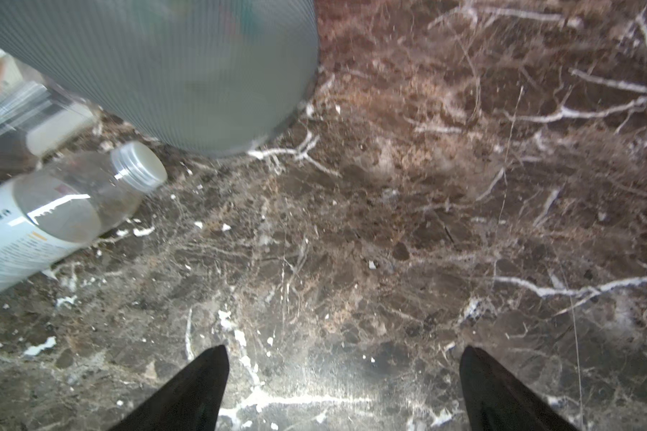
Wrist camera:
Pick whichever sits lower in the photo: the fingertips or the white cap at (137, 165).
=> the fingertips
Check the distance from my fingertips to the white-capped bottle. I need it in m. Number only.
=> 0.255
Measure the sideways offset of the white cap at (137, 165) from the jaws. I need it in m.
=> left: 0.174
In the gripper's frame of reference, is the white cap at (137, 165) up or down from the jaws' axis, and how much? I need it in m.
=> up: 0.035
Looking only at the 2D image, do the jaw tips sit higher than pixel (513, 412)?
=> yes
